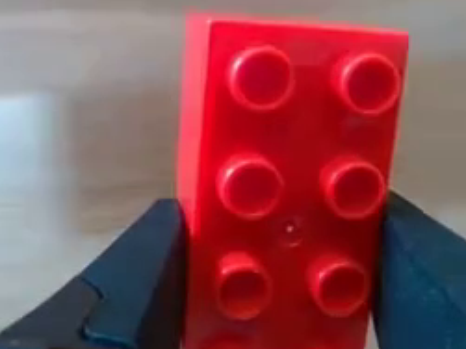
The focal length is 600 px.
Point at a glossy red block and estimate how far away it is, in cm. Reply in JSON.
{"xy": [294, 82], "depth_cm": 8.5}
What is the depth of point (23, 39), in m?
0.123
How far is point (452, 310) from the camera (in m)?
0.066
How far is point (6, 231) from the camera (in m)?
0.130
